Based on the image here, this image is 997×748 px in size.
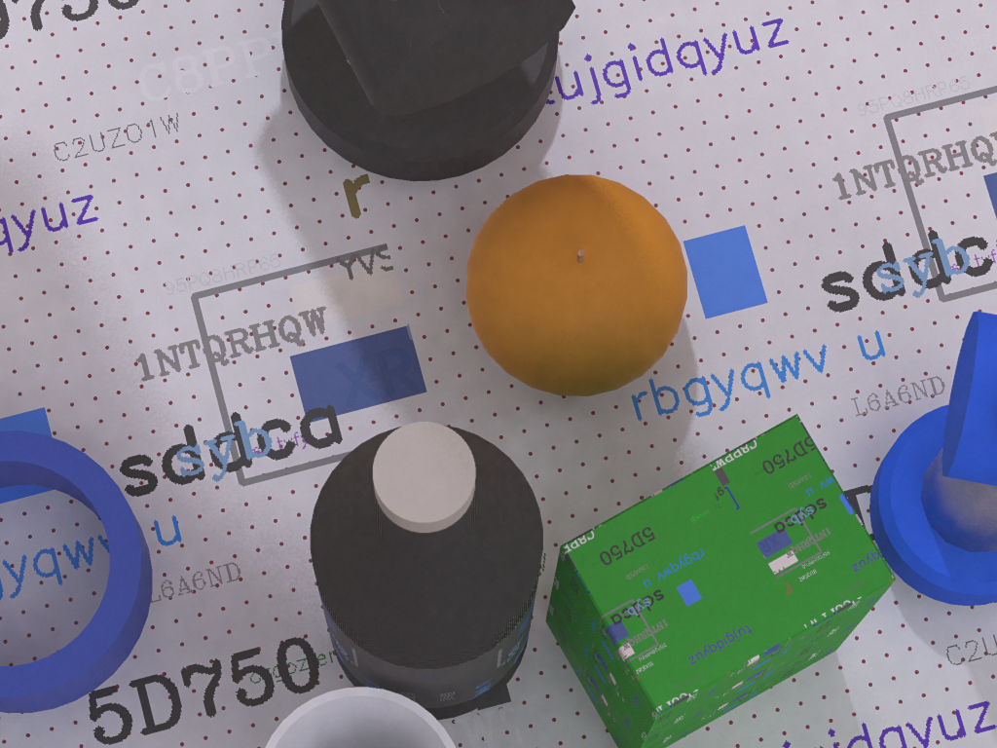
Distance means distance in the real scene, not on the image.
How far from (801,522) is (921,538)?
0.15 metres

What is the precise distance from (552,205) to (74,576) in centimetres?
23.1

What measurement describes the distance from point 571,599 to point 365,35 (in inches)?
8.26

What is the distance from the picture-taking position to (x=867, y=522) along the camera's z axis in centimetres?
127.5

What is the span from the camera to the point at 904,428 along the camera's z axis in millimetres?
1283

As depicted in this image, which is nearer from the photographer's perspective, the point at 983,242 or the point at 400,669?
the point at 400,669

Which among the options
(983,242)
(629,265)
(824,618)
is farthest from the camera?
(983,242)

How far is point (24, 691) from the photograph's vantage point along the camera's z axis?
1.21m

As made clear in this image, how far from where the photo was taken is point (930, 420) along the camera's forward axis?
1.25 meters

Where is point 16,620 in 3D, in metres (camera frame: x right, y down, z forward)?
(-0.183, 0.093, 1.262)

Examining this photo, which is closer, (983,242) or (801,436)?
(801,436)

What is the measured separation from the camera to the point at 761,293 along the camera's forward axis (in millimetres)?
1293

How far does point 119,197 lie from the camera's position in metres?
1.30

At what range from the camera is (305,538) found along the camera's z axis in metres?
1.27

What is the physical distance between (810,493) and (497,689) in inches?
7.56

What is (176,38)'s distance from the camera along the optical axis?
4.305 feet

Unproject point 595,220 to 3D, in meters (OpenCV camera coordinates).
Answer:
(0.035, -0.056, 1.221)

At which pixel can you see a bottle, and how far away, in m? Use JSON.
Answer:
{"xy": [428, 565], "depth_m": 1.031}
